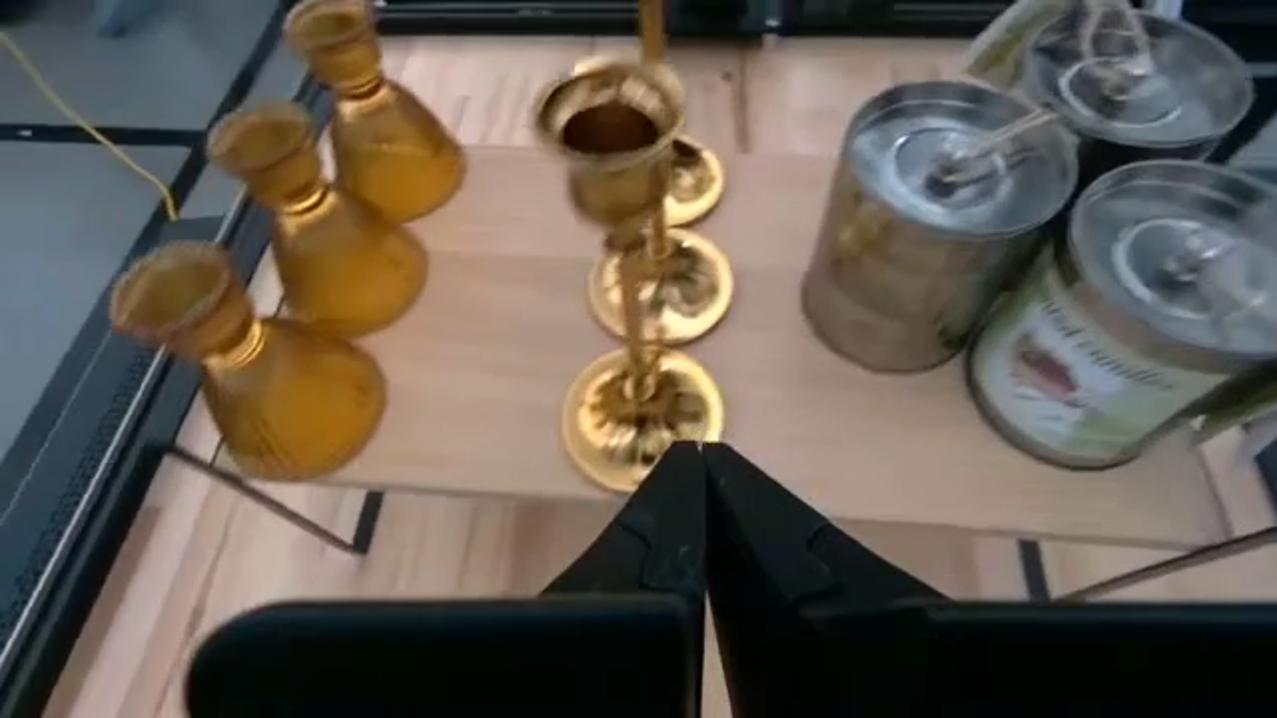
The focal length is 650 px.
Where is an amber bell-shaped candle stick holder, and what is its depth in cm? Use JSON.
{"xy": [294, 381], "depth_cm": 24.4}
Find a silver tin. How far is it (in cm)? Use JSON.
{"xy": [924, 238], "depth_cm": 21.2}
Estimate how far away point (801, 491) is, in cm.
25.5
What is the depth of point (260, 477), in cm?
26.7
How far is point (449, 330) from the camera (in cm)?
30.0
